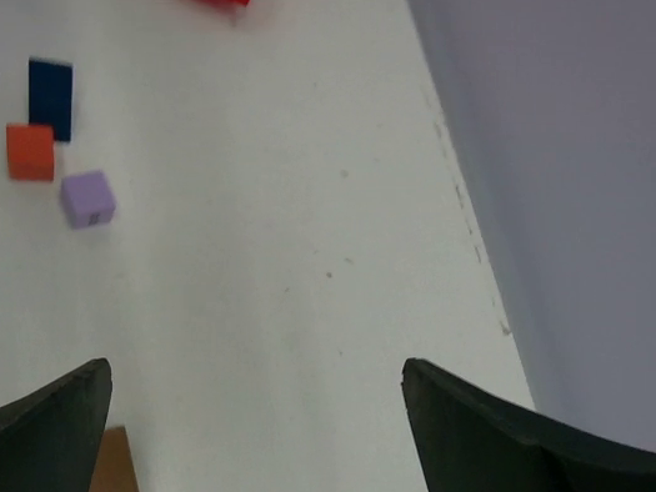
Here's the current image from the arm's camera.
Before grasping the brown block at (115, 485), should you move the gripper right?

no

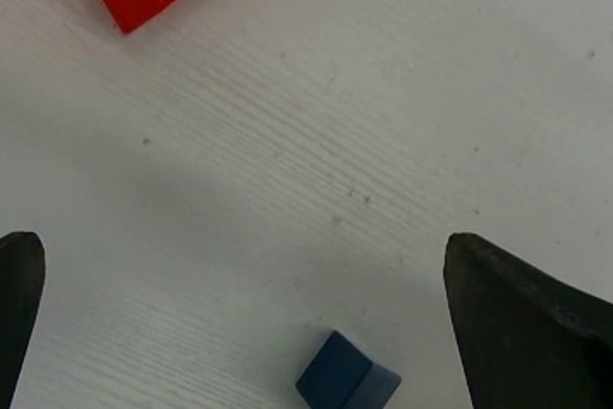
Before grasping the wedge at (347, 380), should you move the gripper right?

yes

